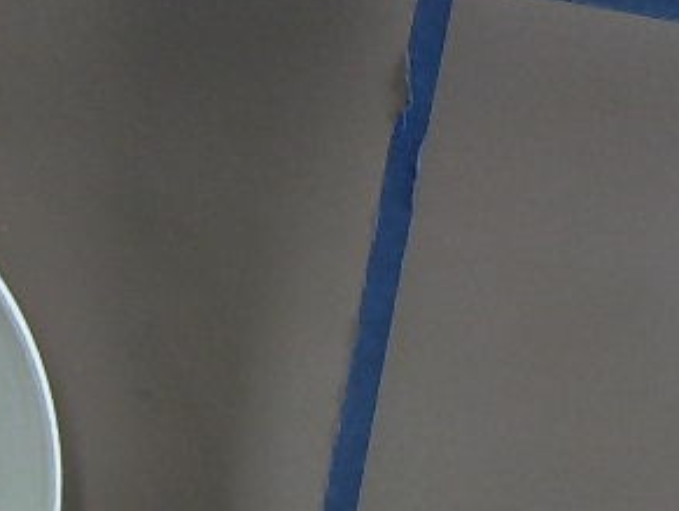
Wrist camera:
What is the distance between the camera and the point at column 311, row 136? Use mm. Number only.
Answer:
314
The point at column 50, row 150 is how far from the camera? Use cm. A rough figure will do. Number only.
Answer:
32
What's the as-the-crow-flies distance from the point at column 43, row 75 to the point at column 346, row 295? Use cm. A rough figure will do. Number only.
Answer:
11
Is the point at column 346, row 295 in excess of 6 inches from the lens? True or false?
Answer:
True
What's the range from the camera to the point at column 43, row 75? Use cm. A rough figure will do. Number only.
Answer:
32
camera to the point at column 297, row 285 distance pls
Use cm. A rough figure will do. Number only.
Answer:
32
